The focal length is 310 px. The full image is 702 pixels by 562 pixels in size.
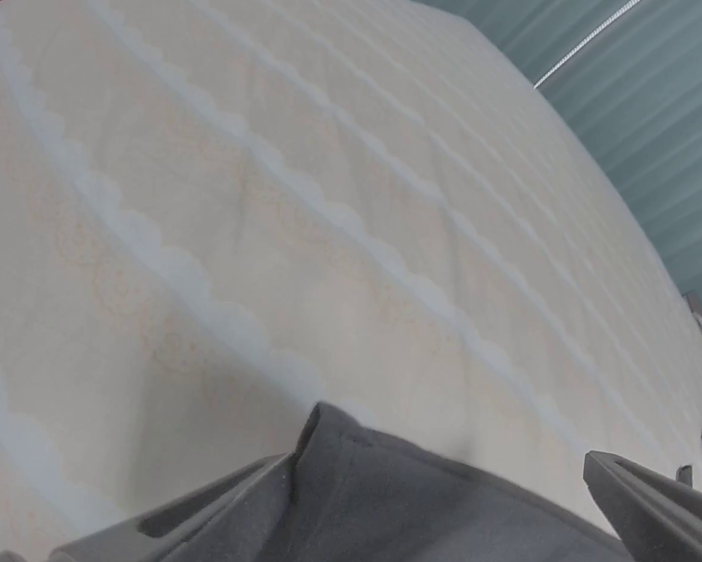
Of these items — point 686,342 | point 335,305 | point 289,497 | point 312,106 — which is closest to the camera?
point 289,497

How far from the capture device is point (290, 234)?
147 millimetres

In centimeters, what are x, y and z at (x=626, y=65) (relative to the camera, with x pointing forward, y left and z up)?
(74.3, -95.5, 86.8)

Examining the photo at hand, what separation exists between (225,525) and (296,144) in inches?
6.94

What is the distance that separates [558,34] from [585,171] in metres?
0.788

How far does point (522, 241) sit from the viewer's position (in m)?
0.244

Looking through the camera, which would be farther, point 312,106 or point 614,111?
point 614,111

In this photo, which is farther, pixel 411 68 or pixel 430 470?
pixel 411 68

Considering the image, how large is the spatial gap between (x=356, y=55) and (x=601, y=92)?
1.232 metres

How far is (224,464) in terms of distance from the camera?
0.093 meters

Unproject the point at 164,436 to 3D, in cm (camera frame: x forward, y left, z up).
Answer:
(9.0, 6.2, -4.7)

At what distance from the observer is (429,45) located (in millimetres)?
410

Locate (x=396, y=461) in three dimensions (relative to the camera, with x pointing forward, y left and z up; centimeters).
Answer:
(10.6, -1.4, -6.8)

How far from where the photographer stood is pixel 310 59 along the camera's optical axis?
0.760ft

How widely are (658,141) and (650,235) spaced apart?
45.9 centimetres

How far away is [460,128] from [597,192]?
491mm

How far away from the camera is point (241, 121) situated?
0.169 m

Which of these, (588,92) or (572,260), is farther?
(588,92)

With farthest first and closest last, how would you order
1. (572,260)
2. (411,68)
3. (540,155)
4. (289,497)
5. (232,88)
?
(540,155) > (411,68) > (572,260) > (232,88) > (289,497)

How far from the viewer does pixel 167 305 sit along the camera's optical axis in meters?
0.110

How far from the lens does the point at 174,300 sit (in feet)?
0.368

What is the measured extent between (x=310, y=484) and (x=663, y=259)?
1779mm

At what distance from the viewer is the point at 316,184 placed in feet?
0.552
